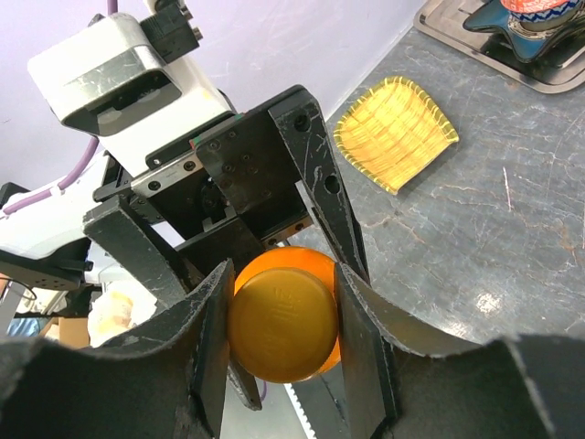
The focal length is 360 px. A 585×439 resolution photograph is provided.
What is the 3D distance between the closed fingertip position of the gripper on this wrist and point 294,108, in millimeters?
71

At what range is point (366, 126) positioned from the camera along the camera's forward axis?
66.2 cm

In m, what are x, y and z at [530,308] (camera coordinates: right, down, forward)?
(0.282, 0.104, 0.416)

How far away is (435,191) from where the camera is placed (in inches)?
21.42

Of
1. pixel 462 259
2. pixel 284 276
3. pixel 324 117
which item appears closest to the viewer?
pixel 284 276

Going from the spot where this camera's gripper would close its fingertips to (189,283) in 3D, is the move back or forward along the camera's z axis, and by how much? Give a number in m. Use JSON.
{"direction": "forward", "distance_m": 0.035}

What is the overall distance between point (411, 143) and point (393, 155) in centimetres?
3.5

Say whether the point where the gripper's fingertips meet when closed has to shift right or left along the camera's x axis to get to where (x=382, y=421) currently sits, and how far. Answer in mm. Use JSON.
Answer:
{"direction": "right", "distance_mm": 21}

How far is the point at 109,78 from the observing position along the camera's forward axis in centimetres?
12.7

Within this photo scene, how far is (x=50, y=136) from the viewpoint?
24.18 inches

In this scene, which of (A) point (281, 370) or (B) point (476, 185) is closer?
(A) point (281, 370)

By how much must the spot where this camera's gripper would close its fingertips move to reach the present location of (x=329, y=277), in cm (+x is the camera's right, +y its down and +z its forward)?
(1.8, 0.4, 0.4)

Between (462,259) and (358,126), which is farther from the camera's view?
(358,126)

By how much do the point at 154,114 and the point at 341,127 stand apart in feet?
1.80

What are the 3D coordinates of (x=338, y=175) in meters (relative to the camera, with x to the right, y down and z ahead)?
(0.023, -0.022, 0.172)

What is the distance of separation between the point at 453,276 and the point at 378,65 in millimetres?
454

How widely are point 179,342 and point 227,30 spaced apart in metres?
0.67

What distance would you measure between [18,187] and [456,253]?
21.85 inches

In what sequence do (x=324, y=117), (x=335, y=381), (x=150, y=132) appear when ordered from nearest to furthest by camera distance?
1. (x=150, y=132)
2. (x=335, y=381)
3. (x=324, y=117)

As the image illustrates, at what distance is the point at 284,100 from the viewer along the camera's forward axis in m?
0.16

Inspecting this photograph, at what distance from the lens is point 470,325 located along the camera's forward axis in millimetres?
449

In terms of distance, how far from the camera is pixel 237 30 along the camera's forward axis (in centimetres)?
63.4

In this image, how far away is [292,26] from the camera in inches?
26.29

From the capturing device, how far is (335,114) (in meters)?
0.75

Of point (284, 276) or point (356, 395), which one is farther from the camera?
point (284, 276)

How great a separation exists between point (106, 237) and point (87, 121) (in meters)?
0.05

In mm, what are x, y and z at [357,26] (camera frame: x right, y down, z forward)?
(137, -393, 722)
